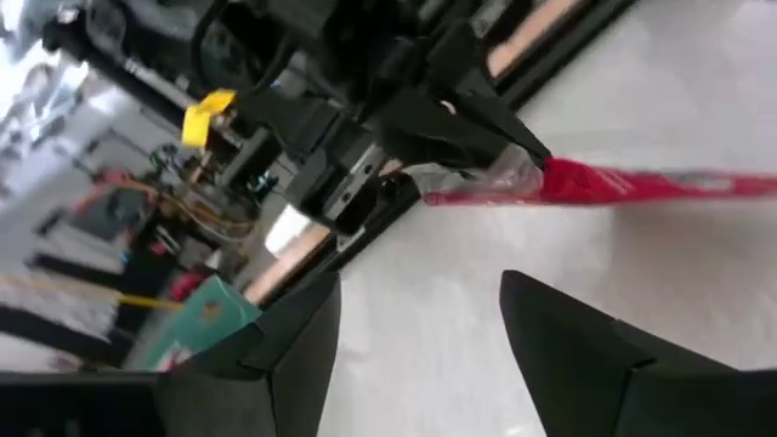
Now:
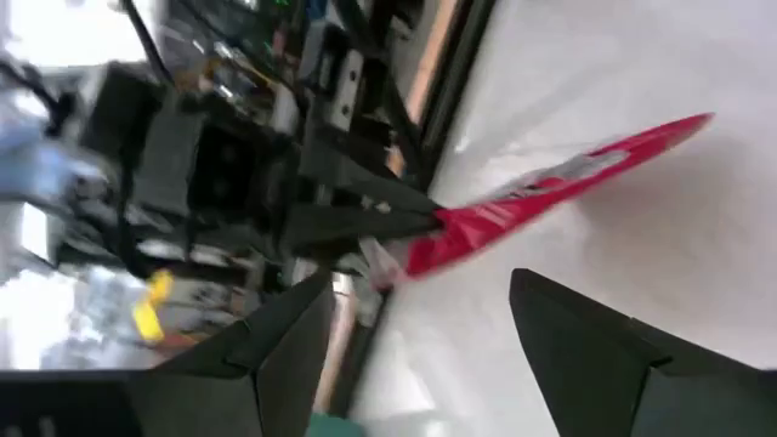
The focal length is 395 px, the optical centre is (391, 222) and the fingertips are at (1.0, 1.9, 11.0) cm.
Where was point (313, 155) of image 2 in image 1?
[446, 51]
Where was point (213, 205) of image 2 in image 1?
[331, 50]
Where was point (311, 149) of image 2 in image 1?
[446, 44]
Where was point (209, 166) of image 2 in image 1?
[350, 9]
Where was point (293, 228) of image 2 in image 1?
[391, 109]
